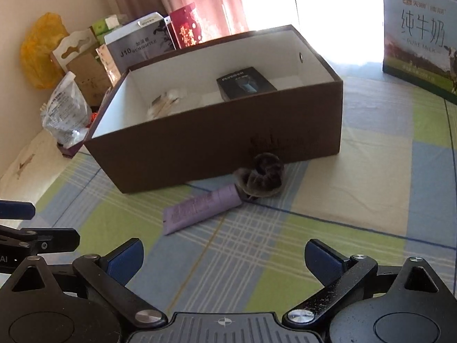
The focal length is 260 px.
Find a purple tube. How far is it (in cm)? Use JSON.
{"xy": [200, 207], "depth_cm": 32.3}
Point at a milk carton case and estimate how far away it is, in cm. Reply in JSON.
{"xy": [420, 34], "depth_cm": 31.7}
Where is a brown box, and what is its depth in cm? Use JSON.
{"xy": [293, 122], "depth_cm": 30.1}
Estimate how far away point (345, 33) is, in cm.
131.9
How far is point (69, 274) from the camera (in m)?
0.077
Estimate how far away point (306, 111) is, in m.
0.288
